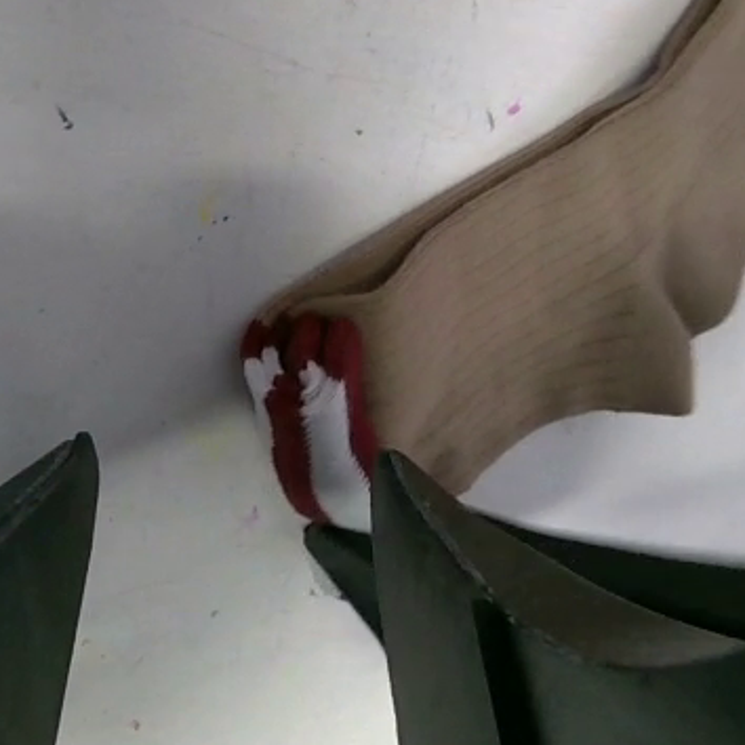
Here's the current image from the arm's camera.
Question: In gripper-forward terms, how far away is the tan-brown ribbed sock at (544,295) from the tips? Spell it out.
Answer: Seven centimetres.

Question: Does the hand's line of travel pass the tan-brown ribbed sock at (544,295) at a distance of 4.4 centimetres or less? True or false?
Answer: False.

